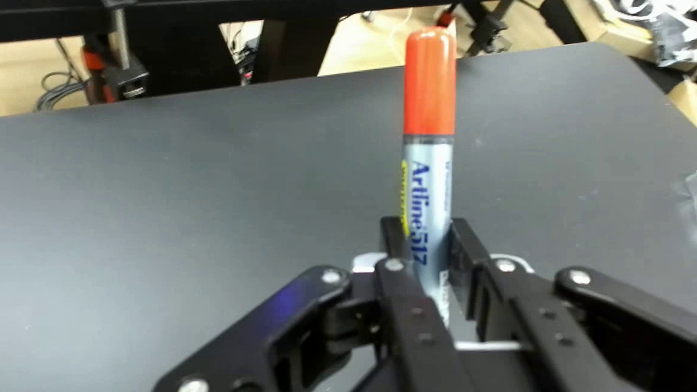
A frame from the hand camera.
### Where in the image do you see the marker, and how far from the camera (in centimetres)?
428,177, 15.4 centimeters

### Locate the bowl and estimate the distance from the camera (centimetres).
Not in the image.

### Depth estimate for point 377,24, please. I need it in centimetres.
~184.4 centimeters.

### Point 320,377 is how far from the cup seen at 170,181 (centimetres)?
Not in frame.

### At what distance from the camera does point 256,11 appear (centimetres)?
~40.0 centimeters.

